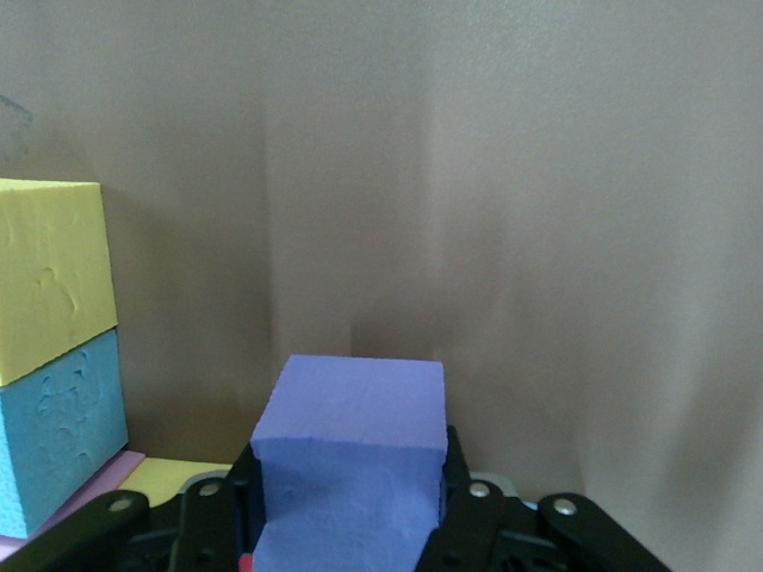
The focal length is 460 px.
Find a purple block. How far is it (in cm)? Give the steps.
Position in the image: (351, 437)
Edges: (262, 463), (442, 463)
Size in the image = 442 − 262 = 180 px
True size ≈ 5.1 cm
Distance from the camera = focal length × true size ÷ size in the image = 460 × 5.1 ÷ 180 = 13.0 cm
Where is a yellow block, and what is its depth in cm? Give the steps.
Position in the image: (56, 291)
Edges: (58, 182), (58, 356)
Size in the image = 356 − 182 = 174 px
True size ≈ 6.5 cm
Distance from the camera = focal length × true size ÷ size in the image = 460 × 6.5 ÷ 174 = 17.2 cm
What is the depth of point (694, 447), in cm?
19.9
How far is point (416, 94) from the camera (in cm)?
16.9
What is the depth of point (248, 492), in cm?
12.6
